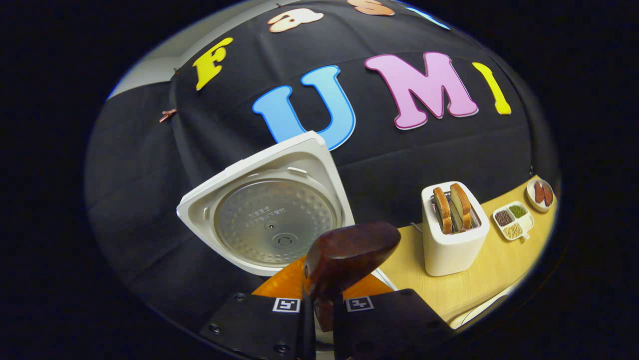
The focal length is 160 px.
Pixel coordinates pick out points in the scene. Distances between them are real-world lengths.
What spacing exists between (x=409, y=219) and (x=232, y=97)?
85.8 cm

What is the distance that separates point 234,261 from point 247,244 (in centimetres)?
5.3

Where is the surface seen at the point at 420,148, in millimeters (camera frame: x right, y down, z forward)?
(314, -130, 424)

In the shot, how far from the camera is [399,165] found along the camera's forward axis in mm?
463

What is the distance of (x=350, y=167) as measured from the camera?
0.503 metres

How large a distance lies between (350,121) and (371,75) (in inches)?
7.55

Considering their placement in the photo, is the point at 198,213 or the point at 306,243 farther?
the point at 306,243

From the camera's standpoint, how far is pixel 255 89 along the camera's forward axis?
0.427 m

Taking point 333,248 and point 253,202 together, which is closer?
point 333,248

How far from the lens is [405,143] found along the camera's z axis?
1.412 ft

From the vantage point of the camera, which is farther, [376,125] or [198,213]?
[376,125]

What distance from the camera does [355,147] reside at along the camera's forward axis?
473mm

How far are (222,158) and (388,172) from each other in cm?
61.0

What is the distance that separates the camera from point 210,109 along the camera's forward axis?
1.575 feet

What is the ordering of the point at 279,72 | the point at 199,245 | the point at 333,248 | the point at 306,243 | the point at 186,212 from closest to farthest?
the point at 333,248
the point at 186,212
the point at 306,243
the point at 279,72
the point at 199,245

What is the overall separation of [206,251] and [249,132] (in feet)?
2.173

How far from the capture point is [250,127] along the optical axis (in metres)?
0.485

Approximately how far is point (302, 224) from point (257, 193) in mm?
80

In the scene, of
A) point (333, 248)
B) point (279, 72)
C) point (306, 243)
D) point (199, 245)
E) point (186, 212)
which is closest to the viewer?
point (333, 248)

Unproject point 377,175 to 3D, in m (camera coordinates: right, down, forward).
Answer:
(0.181, -0.032, 0.492)

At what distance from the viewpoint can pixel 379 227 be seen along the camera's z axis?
0.065 meters

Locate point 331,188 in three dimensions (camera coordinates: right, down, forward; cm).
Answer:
(1.3, 0.5, 20.0)

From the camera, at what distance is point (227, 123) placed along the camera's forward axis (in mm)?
496
